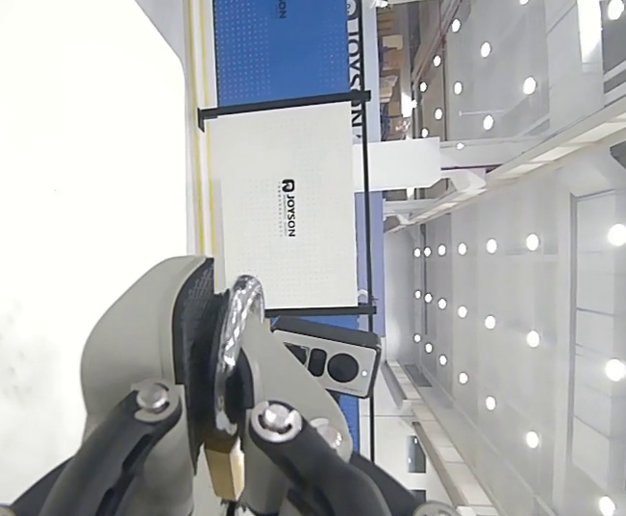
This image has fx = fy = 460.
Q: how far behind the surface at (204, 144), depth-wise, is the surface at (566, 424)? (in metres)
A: 3.84 m.
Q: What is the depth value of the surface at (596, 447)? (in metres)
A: 6.55 m.
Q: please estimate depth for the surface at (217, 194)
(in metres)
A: 3.11 m.
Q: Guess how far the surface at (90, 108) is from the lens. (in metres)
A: 0.40 m.
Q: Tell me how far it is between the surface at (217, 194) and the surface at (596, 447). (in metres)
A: 6.37 m.
